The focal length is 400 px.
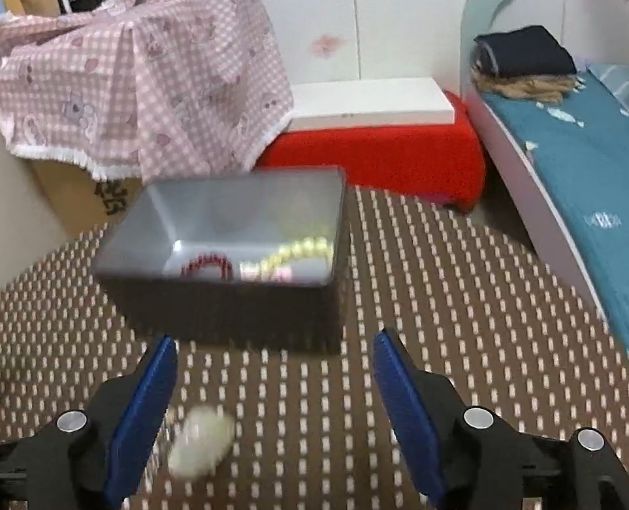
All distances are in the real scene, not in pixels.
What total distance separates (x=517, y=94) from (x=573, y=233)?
1.940ft

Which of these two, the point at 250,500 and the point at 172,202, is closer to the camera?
the point at 250,500

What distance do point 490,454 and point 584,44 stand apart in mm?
1736

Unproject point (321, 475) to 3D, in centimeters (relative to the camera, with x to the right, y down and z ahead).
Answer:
(0.6, 11.2, 18.4)

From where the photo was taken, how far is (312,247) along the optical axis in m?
0.294

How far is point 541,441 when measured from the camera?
7.2cm

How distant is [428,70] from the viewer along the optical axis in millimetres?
1347

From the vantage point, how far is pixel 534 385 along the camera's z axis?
20.3 centimetres

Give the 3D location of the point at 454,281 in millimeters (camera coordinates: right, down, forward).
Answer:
(96, 18, 267)

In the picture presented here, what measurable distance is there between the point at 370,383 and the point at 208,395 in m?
0.095

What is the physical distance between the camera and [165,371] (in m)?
0.102

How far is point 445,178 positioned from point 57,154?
1125 millimetres

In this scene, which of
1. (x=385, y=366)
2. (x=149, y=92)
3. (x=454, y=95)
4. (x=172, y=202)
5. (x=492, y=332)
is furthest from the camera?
(x=454, y=95)

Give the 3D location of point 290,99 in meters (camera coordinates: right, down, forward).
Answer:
(-0.067, -0.488, 1.202)

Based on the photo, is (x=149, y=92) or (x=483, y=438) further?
(x=149, y=92)

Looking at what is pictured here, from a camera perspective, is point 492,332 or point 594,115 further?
point 594,115

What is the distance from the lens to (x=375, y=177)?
49.75 inches

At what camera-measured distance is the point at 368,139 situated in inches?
46.07

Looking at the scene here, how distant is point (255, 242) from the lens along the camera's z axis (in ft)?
1.005

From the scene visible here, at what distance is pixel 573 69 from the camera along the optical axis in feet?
3.268

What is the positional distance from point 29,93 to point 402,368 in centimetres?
93.4

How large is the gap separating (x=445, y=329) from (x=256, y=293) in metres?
0.121

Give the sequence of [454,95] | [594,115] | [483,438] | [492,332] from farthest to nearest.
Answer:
[454,95], [594,115], [492,332], [483,438]
